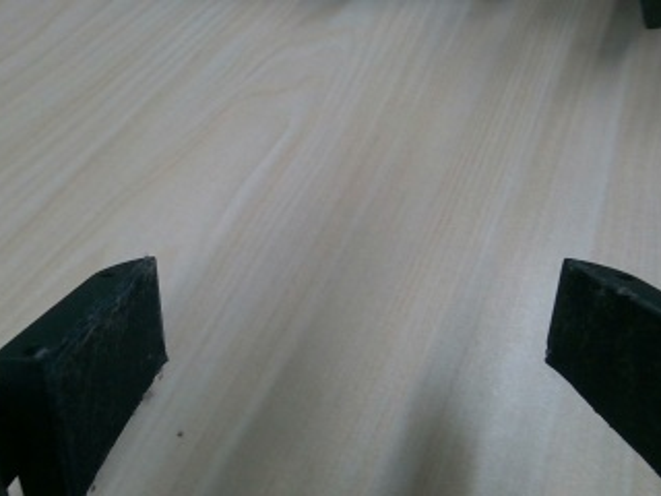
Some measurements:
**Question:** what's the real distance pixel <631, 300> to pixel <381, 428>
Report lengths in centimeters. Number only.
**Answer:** 7.5

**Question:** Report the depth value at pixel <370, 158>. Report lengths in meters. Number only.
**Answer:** 0.177

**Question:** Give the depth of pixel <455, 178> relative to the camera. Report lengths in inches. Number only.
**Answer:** 6.8

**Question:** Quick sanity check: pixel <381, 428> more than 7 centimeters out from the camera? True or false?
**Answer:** true

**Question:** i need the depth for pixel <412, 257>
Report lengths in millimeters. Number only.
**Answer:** 155

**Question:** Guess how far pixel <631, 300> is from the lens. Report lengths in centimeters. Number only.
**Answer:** 7.8

